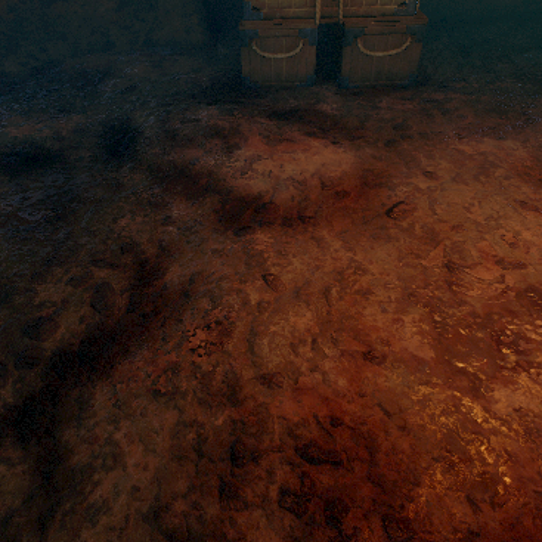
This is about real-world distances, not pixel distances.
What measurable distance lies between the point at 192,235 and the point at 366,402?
6.61ft

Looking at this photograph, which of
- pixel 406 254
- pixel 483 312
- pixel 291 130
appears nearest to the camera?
pixel 483 312

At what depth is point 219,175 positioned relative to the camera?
184 inches

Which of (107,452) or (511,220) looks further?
(511,220)

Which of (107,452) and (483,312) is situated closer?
(107,452)

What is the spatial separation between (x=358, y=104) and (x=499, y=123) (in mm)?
1584

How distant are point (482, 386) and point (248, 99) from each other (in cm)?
454

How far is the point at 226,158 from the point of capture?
15.7 feet

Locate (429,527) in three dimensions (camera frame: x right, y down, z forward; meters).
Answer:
(0.72, 1.19, 2.29)

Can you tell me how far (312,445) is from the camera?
2.51m

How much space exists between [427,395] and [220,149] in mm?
3215

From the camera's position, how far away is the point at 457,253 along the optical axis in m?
3.74

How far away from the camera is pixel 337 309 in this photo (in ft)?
10.8

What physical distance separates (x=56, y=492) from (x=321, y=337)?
1726 mm

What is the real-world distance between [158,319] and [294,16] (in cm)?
433

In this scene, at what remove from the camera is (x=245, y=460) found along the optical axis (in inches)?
94.8

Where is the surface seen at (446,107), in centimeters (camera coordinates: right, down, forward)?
(207, -196, 573)

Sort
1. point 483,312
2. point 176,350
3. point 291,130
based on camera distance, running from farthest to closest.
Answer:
point 291,130, point 483,312, point 176,350

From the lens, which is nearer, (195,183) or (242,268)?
(242,268)

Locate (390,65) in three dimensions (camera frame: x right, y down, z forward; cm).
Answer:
(150, -262, 605)

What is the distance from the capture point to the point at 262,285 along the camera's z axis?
11.0 feet

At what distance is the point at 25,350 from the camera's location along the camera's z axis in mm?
2963

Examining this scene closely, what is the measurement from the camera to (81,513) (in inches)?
90.1
